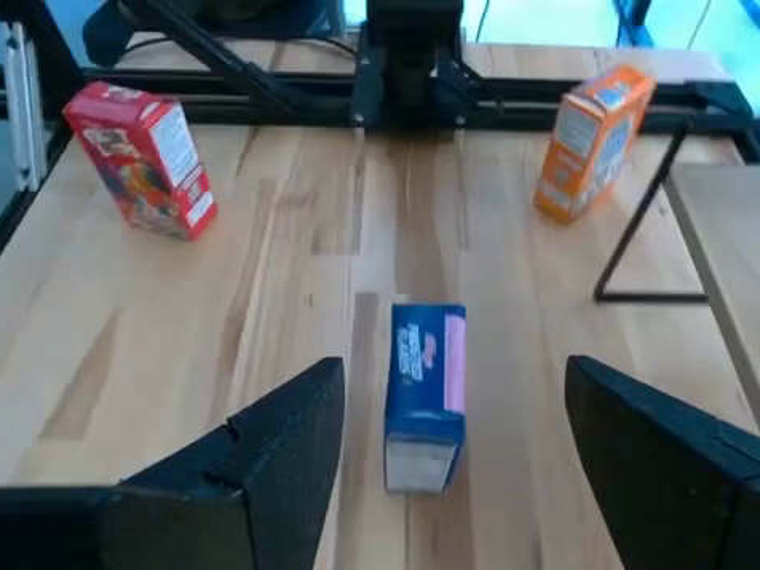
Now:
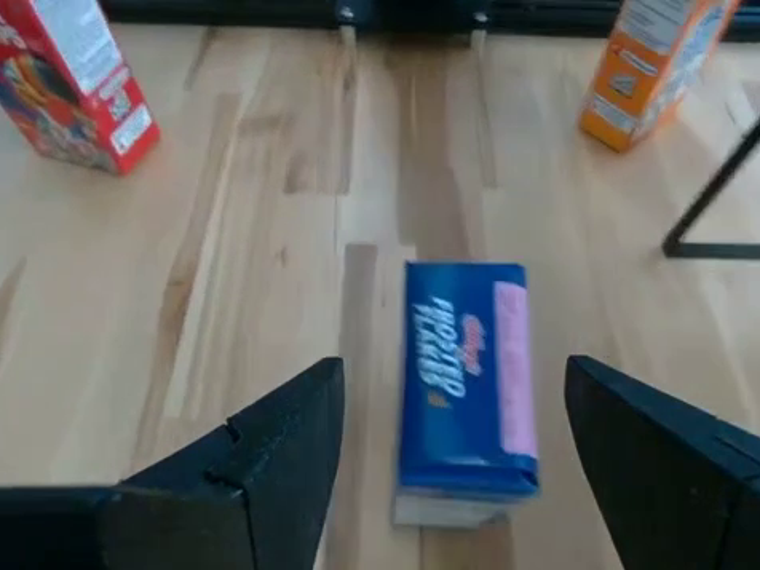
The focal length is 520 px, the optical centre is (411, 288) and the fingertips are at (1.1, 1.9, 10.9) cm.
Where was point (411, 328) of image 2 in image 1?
[394, 344]
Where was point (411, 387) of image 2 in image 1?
[392, 377]
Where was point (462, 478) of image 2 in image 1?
[421, 428]
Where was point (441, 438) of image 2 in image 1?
[407, 403]
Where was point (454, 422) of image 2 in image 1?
[415, 393]
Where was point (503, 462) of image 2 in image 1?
[444, 416]
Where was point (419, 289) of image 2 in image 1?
[399, 319]
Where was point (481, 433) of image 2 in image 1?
[431, 399]
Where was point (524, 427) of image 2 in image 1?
[457, 397]
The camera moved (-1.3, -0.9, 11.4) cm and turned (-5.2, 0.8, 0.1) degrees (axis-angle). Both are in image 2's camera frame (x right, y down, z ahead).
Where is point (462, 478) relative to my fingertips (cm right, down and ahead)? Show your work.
In image 1: (421, 428)
Lens distortion: small
Corrected for the turn = (421, 428) rotated by (5.2, -0.8, -0.1) degrees = (414, 378)
Disparity in y = 378 - 478 = -100 px
Pixels from centre = 378 - 288 = 90 px
Depth = (focal length * move down - pixels from centre * move ahead) / disparity = (520 * (-0.9) - 90 * 11.4) / (-100) = (-468 - 1026) / (-100) = -1494 / (-100) = 14.9 cm
Right of the camera = (x - centre x) * depth / focal length = (462 - 411) * 14.9 / 520 = 1.5 cm
Down from the camera = (y - centre y) * depth / focal length = (478 - 288) * 14.9 / 520 = 5.4 cm
From the fingertips = (right, down, depth) - fingertips = (1.5, 5.4, 14.9) - (1.1, 1.9, 10.9) = (0.4, 3.5, 4.0) cm
Between the fingers? no
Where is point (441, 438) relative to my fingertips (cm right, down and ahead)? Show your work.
In image 1: (407, 403)
Lens distortion: small
Corrected for the turn = (407, 403) rotated by (5.2, -0.8, -0.1) degrees = (400, 354)
Disparity in y = 354 - 438 = -84 px
Pixels from centre = 354 - 288 = 66 px
Depth = (focal length * move down - pixels from centre * move ahead) / disparity = (520 * (-0.9) - 66 * 11.4) / (-84) = (-468 - 752.4) / (-84) = -1220.4 / (-84) = 14.5 cm
Right of the camera = (x - centre x) * depth / focal length = (441 - 411) * 14.5 / 520 = 0.8 cm
Down from the camera = (y - centre y) * depth / focal length = (438 - 288) * 14.5 / 520 = 4.2 cm
From the fingertips = (right, down, depth) - fingertips = (0.8, 4.2, 14.5) - (1.1, 1.9, 10.9) = (-0.3, 2.3, 3.6) cm
Between the fingers? no
